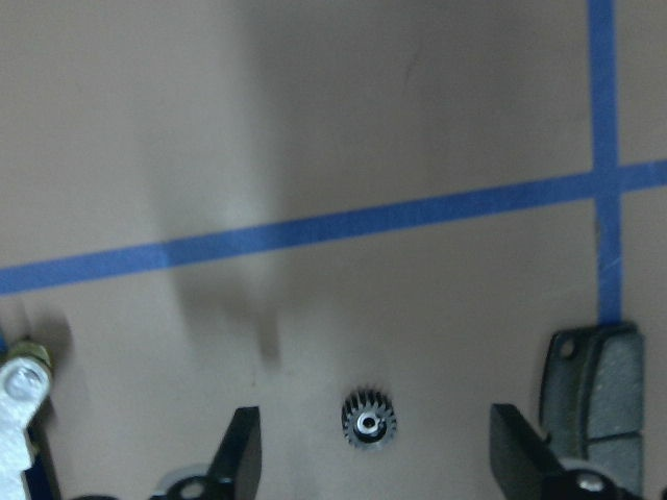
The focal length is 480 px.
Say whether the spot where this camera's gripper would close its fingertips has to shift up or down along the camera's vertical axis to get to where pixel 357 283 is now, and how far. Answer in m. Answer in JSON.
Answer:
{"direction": "up", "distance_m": 0.045}

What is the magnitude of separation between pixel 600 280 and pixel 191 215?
0.168m

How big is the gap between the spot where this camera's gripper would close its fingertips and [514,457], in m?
0.044

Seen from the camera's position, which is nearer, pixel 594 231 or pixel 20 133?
pixel 20 133

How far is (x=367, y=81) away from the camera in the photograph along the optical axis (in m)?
0.181

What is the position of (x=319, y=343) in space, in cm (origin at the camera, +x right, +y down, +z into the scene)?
(-0.7, 3.7, 19.5)

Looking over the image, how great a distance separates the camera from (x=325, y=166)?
0.186 metres

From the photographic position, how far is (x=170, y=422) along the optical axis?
197mm

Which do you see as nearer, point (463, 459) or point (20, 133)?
point (20, 133)

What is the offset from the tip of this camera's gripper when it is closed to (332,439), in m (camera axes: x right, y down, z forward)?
(-0.014, 0.021, 0.043)

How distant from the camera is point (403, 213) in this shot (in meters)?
0.190

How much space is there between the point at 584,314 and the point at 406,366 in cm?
7.9

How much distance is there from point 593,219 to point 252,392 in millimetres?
156

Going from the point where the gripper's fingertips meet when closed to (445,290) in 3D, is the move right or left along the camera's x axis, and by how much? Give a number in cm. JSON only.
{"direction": "right", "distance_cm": 3.2}

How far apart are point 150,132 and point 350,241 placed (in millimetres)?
85

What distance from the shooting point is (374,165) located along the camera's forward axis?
0.187 meters

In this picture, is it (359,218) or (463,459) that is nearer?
(359,218)

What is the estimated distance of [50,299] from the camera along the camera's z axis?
184mm

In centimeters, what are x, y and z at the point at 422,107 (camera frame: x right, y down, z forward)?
(3.3, -5.5, 18.4)

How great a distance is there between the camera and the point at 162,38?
0.571ft

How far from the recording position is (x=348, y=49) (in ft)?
0.587

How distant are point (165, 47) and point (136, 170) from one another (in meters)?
0.046

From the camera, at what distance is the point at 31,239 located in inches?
7.11

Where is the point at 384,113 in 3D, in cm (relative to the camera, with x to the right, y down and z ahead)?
(1.8, -5.3, 18.4)

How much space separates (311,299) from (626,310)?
0.132m
